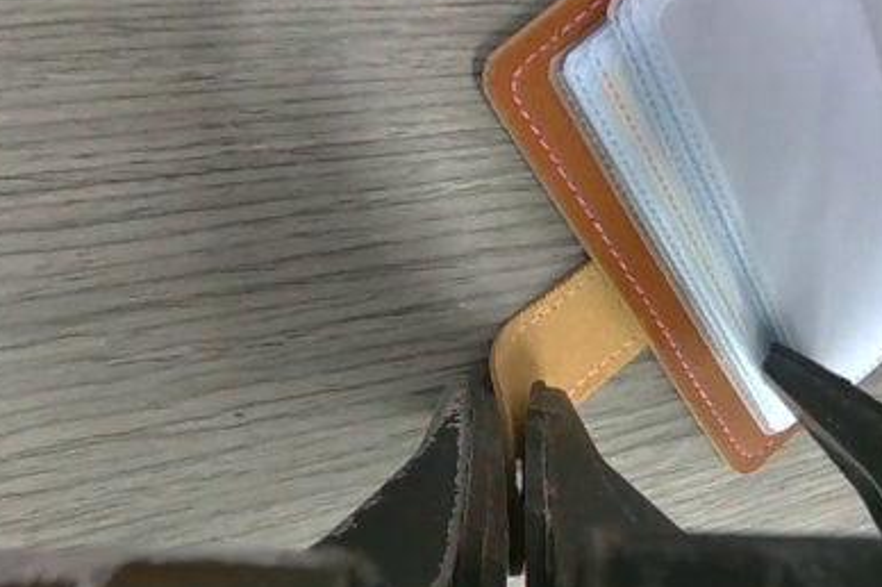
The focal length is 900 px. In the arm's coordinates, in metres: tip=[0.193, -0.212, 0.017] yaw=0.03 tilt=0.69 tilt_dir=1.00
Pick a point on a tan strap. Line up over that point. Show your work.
Tan strap: pixel (578, 335)
Where the gripper would land: (497, 392)
Gap right in the picture: about 0.014 m
Gap up in the picture: about 0.009 m
Picture right, in the arm's axes = (cos(yaw), sin(yaw)) = (cos(0.03), sin(0.03)) = (1.000, 0.030)
Picture up, in the arm's axes = (-sin(yaw), cos(yaw)) = (-0.030, 1.000)
Move = gap right * picture right + gap up * picture up = 0.014 * (1.000, 0.030) + 0.009 * (-0.030, 1.000) = (0.014, 0.009) m
New position = tip + move = (0.193, -0.212) + (0.014, 0.009) = (0.207, -0.203) m
Distance to move = sqrt(0.014^2 + 0.009^2) = 0.017 m
Lined up before moving (within 0.02 m)? 0.017 < 0.02, so yes
